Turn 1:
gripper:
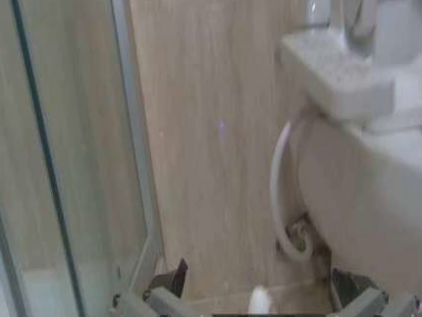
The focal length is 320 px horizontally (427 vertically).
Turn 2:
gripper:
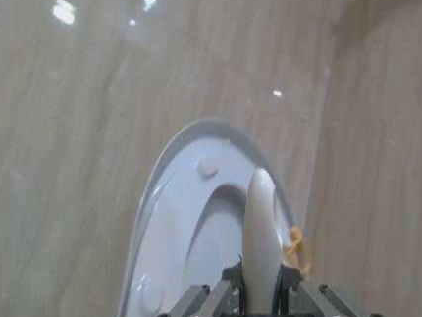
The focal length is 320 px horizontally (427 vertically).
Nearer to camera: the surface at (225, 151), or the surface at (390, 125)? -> the surface at (225, 151)
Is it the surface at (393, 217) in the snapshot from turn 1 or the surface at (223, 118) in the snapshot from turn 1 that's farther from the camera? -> the surface at (223, 118) in the snapshot from turn 1
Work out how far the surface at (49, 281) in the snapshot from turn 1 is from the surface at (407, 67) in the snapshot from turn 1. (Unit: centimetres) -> 51.6 cm
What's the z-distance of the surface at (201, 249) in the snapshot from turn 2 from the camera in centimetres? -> 61.0 cm
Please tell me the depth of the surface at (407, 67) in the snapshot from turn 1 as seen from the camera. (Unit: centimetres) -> 42.8 cm
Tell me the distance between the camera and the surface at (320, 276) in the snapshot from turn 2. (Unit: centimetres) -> 98.3 cm
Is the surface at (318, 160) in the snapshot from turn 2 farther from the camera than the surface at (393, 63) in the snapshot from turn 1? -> yes
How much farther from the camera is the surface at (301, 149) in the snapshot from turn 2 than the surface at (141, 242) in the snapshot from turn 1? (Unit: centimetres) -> 38.3 cm
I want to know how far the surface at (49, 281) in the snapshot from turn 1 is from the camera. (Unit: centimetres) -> 38.9 cm
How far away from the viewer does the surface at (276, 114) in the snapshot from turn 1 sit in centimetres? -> 74.7 cm
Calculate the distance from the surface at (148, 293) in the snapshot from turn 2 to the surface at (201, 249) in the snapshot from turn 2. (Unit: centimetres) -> 15.5 cm
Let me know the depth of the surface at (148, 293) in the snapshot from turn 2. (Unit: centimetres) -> 47.5 cm
